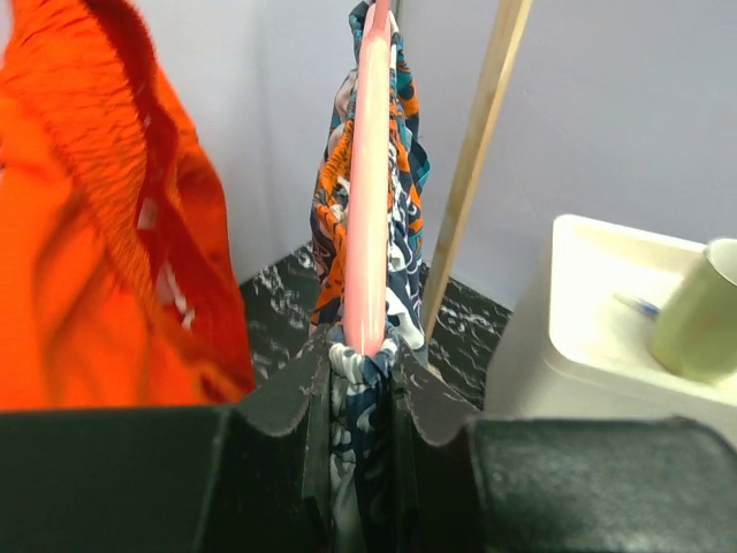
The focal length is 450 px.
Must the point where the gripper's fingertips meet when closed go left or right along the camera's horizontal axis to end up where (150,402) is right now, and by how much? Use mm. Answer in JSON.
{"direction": "left", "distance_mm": 97}

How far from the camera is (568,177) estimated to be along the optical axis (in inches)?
26.53

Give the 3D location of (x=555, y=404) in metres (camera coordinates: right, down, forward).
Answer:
(0.182, 0.122, 0.437)

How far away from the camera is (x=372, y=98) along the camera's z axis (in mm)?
148

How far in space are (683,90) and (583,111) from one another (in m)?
0.116

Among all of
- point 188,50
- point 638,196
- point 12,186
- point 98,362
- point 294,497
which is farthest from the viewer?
point 638,196

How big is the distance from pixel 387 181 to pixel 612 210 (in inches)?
24.88

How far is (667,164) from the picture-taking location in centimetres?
58.6

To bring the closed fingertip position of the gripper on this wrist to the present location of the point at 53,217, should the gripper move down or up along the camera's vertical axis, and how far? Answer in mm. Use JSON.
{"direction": "up", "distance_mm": 43}

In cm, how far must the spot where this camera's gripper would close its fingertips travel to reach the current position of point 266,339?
57.7

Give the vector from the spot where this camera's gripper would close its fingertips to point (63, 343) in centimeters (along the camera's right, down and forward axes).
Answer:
(-11.3, 0.4, 1.8)

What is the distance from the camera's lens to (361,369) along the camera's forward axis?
4.17 inches

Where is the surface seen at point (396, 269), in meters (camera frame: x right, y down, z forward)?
(0.009, -0.004, 0.149)

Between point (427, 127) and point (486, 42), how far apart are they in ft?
0.552

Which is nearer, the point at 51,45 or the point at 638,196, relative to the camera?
the point at 51,45

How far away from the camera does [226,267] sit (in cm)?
42.5

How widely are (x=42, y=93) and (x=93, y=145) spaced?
0.081 feet

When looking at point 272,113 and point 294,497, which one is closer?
point 294,497

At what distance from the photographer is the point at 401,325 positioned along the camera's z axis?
5.64 inches

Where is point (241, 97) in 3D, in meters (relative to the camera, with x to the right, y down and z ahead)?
(-0.171, -0.244, 0.594)

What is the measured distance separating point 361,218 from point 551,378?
1.171ft

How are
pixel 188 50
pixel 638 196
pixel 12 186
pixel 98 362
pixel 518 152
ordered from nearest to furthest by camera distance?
pixel 12 186
pixel 98 362
pixel 188 50
pixel 638 196
pixel 518 152

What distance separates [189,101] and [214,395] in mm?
426

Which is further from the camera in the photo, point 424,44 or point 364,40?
point 424,44

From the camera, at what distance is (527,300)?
0.544 metres

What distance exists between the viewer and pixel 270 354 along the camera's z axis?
26.67 inches

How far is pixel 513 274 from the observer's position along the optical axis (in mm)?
816
